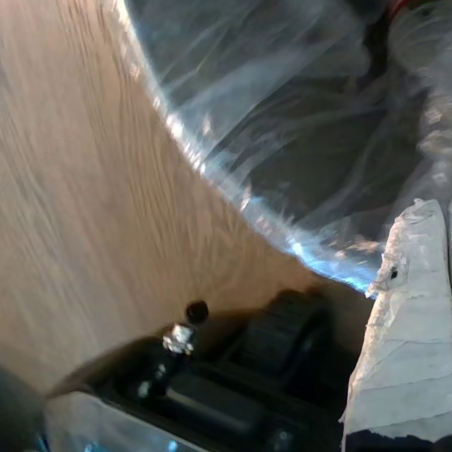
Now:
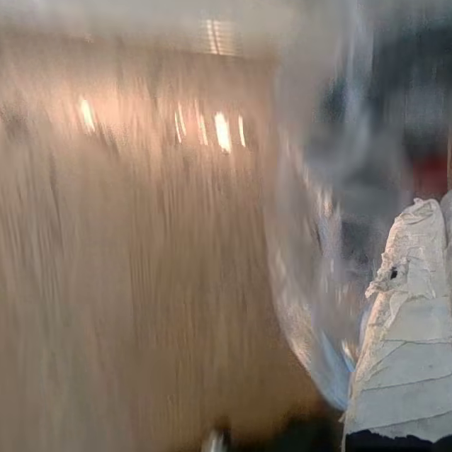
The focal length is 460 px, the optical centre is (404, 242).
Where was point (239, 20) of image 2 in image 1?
out of view
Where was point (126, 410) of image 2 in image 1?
[116, 268]
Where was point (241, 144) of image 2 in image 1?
out of view
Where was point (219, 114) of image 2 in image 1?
out of view
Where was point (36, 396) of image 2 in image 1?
[29, 250]
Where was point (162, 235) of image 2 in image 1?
[108, 64]
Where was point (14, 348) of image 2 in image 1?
out of view
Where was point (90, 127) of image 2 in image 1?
out of view
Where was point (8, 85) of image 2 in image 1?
out of view
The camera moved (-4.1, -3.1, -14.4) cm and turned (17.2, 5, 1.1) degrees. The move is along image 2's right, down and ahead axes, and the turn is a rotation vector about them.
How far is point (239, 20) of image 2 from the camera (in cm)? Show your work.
Same point in image 1: out of view, so can't triangulate
Depth by eye ≈ 62.2 cm
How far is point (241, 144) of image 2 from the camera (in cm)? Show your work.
Same point in image 1: out of view, so can't triangulate
Depth by eye ≈ 65.5 cm
